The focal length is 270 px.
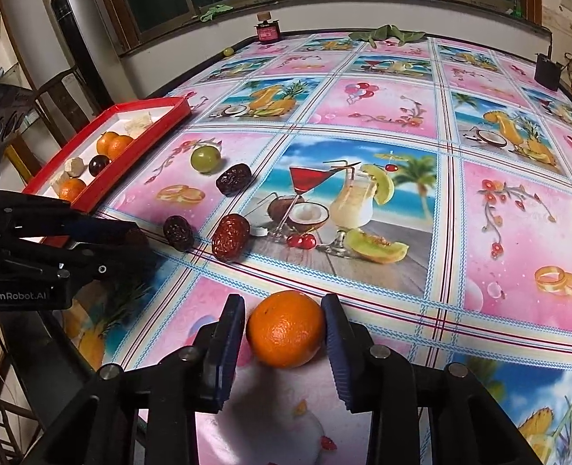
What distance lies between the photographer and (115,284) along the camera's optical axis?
164 mm

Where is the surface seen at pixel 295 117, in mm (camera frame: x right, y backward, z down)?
(10, -260, -118)

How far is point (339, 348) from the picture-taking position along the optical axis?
3.20 inches

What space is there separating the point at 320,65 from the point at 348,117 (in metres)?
0.20

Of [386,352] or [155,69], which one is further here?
[155,69]

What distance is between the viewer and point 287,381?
4.26 inches

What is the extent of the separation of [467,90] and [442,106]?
0.08 m

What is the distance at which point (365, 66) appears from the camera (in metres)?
0.34

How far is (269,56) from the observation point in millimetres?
471

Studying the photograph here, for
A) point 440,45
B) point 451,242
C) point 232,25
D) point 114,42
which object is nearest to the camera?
point 451,242

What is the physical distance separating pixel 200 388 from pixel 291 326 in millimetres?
43

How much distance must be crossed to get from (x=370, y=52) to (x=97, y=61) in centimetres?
189.3

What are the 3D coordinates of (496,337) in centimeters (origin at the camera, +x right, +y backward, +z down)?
(10.6, -9.7, 5.2)

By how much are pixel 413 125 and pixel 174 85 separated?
491mm

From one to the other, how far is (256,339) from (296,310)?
20mm

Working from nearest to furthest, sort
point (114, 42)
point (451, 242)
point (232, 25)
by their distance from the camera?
1. point (451, 242)
2. point (232, 25)
3. point (114, 42)

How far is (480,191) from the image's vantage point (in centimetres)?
15.6

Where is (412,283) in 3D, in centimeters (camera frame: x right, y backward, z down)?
(6.6, -12.8, 2.6)

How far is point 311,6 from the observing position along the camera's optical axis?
1004mm

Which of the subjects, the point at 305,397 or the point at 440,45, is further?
the point at 440,45

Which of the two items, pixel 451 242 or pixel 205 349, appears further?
pixel 451 242

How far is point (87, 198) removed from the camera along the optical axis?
21.3 cm

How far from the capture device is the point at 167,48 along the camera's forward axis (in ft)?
4.62
